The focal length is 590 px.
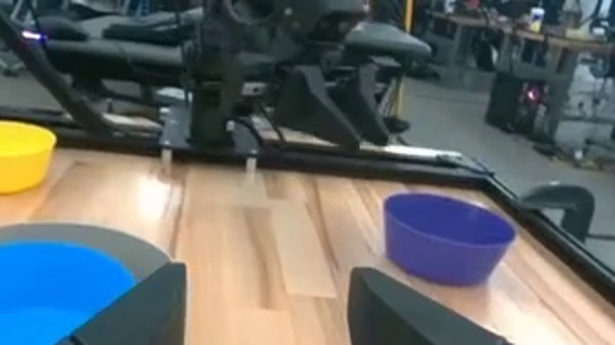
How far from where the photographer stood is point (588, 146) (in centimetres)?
426.5

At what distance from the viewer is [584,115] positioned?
4473 millimetres

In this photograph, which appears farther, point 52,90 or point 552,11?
point 552,11

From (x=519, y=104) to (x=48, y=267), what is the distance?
14.573ft

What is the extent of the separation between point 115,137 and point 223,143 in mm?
139

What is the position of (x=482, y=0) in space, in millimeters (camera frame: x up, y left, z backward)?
(1293, -1297, -4716)

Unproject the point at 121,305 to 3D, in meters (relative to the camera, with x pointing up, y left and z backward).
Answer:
(-0.019, 0.027, -0.081)

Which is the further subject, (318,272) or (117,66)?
(117,66)

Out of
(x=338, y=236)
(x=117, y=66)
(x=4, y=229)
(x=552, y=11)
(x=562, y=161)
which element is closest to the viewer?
(x=4, y=229)

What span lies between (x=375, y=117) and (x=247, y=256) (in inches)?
6.55

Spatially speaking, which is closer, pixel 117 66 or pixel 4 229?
pixel 4 229

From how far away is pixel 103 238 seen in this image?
396 millimetres

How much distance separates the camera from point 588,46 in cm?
421.9

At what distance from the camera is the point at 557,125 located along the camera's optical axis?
14.146ft

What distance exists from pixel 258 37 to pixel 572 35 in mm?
4171

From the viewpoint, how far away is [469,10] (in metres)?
4.74

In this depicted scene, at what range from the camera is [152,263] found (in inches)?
15.22

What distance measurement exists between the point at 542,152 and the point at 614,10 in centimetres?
107.4

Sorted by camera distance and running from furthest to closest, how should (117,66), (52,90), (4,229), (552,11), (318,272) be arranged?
(552,11)
(117,66)
(52,90)
(318,272)
(4,229)

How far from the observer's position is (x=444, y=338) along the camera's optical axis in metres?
0.08

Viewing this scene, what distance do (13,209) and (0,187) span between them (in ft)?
0.11

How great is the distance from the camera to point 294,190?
0.71 meters

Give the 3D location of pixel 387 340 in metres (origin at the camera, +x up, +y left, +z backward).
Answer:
(-0.025, -0.012, -0.090)
